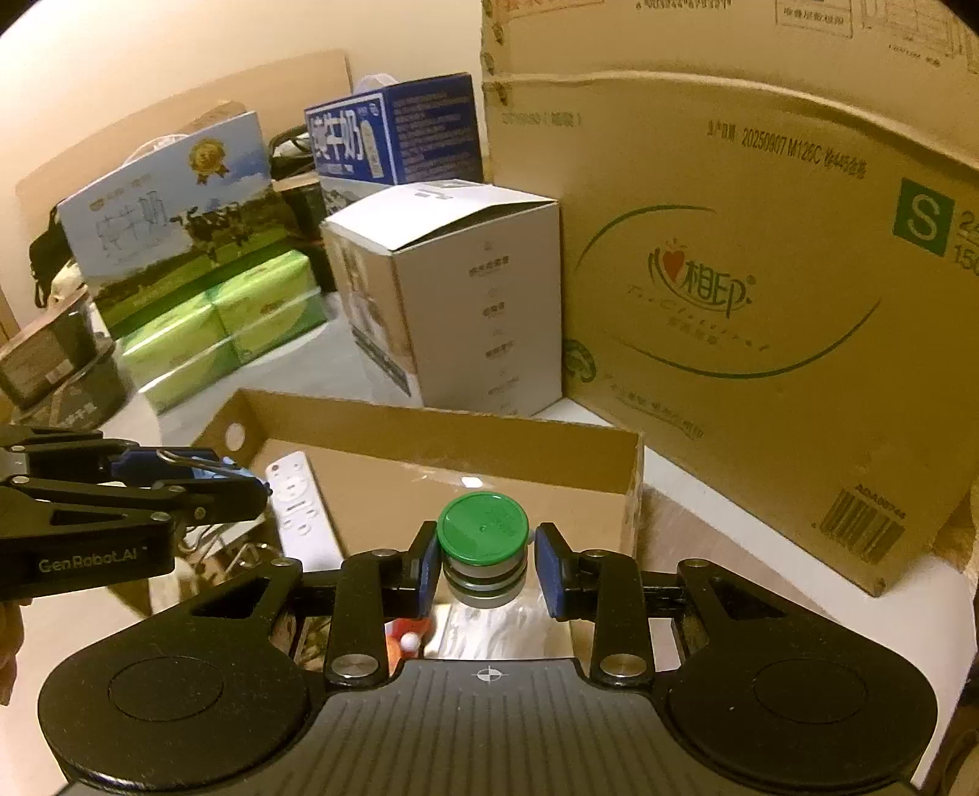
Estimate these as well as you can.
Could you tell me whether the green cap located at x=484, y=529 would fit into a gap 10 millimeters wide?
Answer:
Nope
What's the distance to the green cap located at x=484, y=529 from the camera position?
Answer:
The camera is separated from the green cap located at x=484, y=529 by 13.2 centimeters.
